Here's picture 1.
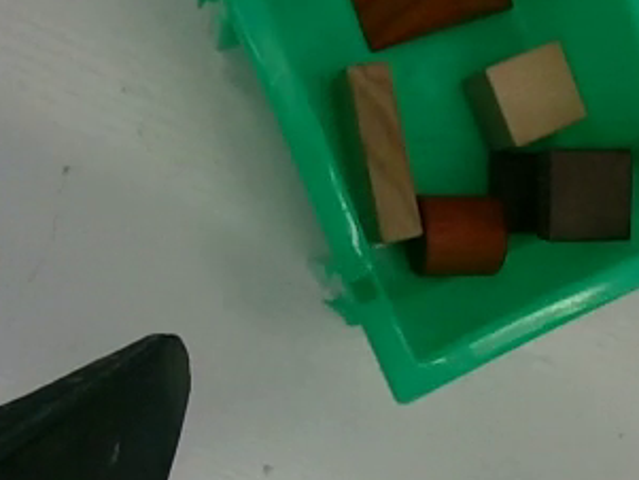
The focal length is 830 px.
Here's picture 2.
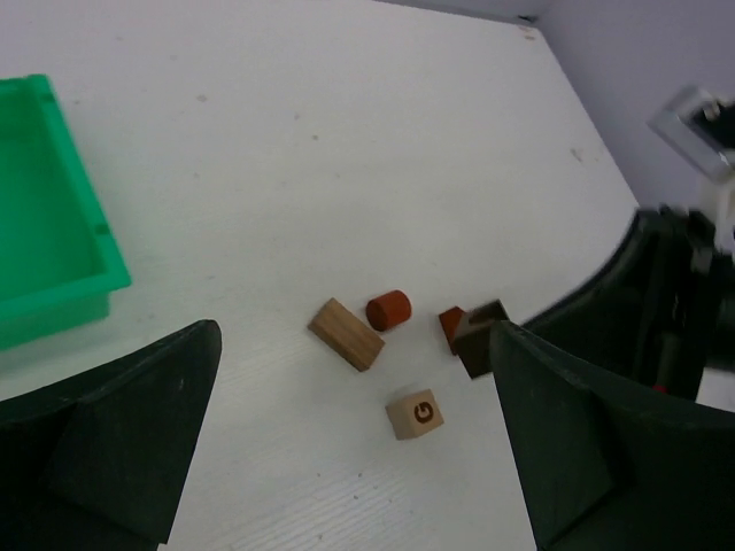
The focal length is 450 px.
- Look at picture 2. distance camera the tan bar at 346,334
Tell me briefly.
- Approximately 36.4 centimeters.
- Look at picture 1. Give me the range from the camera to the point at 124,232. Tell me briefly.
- The camera is 29.9 centimeters from the point at 124,232.
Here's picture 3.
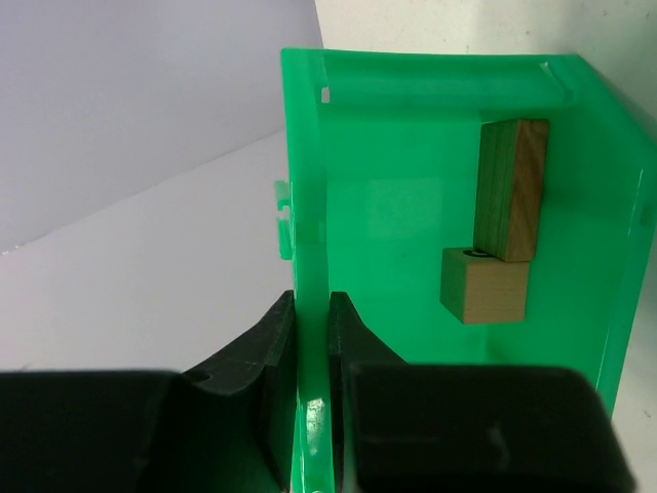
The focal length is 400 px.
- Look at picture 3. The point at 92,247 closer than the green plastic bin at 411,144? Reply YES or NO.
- NO
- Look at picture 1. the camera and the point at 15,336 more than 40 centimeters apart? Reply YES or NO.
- NO
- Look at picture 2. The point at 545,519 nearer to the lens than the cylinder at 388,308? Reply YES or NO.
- YES
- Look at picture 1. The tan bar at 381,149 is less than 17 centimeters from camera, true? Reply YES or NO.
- NO
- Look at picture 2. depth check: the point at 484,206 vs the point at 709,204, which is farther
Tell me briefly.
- I'd go with the point at 484,206.
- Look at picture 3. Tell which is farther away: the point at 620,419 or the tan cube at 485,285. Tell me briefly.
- The point at 620,419 is further.
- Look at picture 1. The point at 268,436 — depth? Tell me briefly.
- Roughly 30.6 centimeters from the viewpoint.
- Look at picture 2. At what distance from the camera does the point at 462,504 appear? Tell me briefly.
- The point at 462,504 sits about 37.1 centimeters away.
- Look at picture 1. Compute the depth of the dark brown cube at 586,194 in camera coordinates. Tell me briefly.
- Its depth is about 26.1 centimeters.
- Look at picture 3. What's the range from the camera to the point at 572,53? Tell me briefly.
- Maybe 16.2 centimeters.
